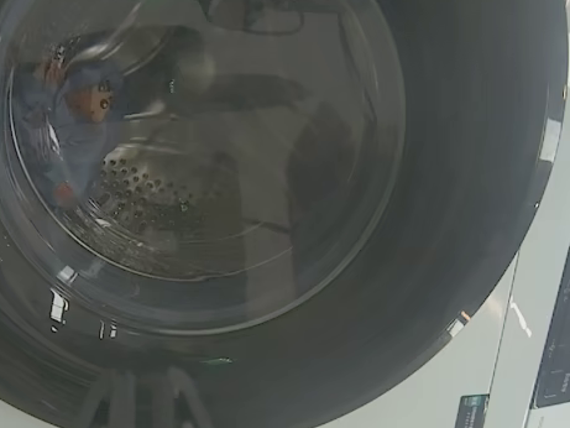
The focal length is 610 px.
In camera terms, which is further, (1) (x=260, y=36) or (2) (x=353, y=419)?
(2) (x=353, y=419)

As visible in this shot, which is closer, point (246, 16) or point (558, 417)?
point (246, 16)

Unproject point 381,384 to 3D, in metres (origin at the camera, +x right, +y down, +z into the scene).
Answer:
(0.073, 0.130, 0.467)

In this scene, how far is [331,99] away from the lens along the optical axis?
451 mm

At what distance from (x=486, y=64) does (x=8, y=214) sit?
336mm

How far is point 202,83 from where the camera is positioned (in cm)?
45.0

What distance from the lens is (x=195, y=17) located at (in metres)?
0.431

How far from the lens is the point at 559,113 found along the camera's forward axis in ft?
1.396

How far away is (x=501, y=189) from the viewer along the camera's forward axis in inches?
17.06

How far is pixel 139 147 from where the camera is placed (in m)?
0.463

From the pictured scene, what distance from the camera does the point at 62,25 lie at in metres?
0.415

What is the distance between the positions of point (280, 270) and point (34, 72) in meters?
0.233

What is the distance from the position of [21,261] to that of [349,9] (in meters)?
0.289

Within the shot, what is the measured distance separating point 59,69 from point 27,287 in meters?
0.163

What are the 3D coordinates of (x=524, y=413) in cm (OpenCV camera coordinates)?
(20.6, 17.5, 55.2)

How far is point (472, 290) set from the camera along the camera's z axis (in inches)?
17.84

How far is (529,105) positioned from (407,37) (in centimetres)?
8.5

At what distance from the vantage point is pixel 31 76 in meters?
0.427

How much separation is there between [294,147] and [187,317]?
6.19 inches

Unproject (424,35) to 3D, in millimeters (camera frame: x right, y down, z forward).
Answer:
(82, -107, 420)
